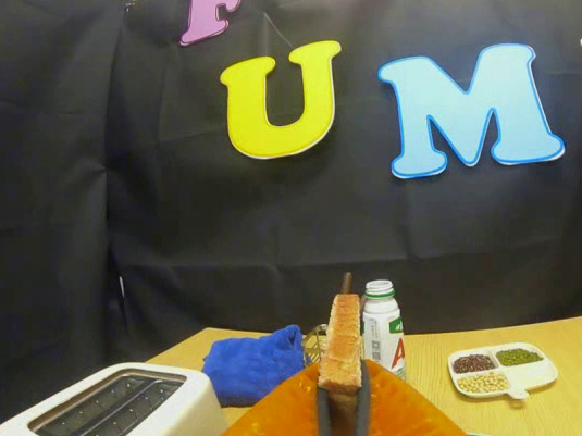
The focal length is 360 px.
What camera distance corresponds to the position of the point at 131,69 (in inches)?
38.73

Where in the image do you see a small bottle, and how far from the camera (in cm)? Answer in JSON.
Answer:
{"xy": [382, 329], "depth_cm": 44.0}

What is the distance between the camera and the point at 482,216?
24.35 inches

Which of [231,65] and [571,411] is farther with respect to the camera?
[231,65]

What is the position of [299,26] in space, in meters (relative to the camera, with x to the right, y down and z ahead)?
(0.002, -0.554, 0.782)

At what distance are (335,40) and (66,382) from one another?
1.278 meters

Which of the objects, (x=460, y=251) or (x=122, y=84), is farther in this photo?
(x=122, y=84)

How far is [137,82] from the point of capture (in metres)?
0.970

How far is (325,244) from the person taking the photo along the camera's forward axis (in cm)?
75.7

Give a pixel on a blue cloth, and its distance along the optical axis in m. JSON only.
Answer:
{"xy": [252, 361], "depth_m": 0.521}

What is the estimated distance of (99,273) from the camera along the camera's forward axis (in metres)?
0.982

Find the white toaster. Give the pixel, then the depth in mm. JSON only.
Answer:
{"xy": [108, 433], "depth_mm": 184}

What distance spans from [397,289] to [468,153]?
13.68 inches

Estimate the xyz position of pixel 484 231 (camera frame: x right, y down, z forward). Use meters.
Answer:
(0.373, 0.028, 0.618)

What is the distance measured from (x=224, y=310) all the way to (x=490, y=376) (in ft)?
2.126

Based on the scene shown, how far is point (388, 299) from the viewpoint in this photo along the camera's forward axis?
0.450 metres

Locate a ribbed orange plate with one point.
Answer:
[282, 427]

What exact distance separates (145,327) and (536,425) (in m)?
1.059

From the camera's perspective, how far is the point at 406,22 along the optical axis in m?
0.667

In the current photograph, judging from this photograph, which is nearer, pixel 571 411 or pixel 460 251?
pixel 571 411

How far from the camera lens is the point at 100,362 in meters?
0.922
